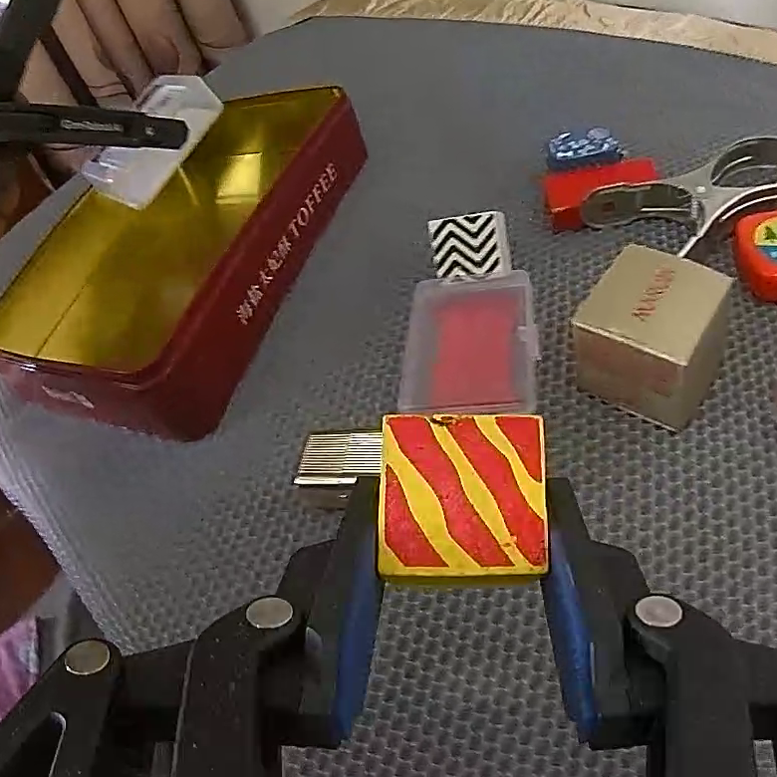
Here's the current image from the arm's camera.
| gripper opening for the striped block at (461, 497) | 0.028 metres |
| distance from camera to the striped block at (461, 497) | 0.099 metres |
